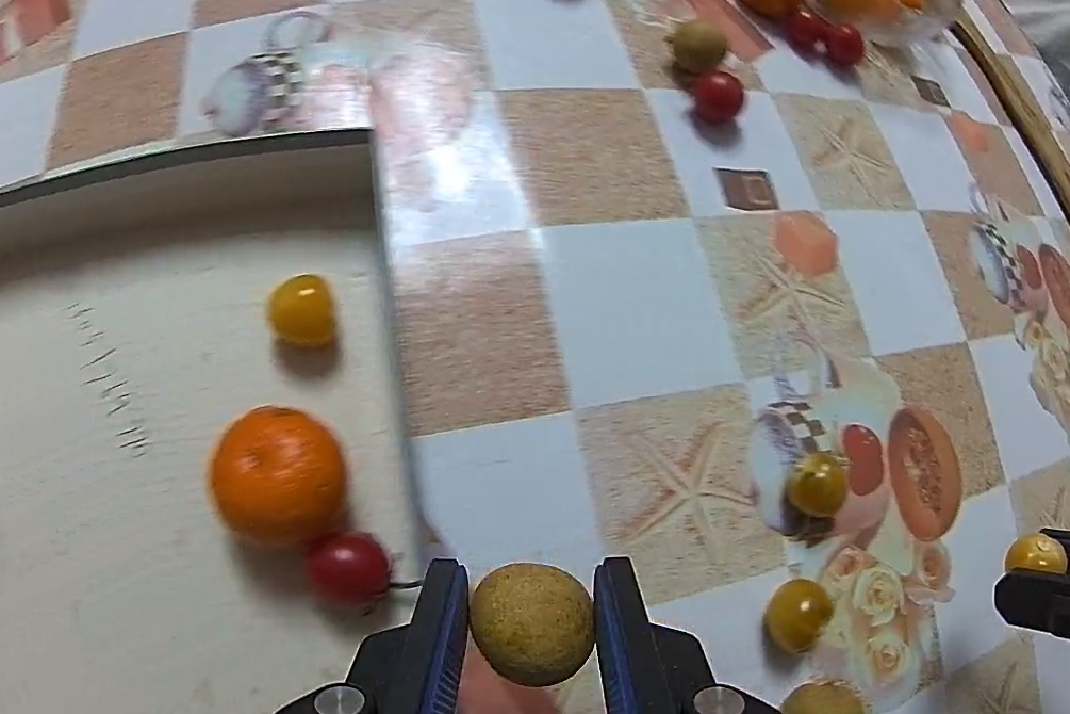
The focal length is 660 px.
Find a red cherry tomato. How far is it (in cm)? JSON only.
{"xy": [347, 566], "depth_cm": 16.7}
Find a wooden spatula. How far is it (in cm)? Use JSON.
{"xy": [1032, 118], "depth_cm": 30.3}
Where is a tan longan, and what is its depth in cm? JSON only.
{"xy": [531, 625], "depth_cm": 11.6}
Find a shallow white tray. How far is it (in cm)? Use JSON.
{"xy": [100, 278], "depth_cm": 19.1}
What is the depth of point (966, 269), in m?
0.262
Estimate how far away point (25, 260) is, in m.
0.186
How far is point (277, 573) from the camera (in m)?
0.179
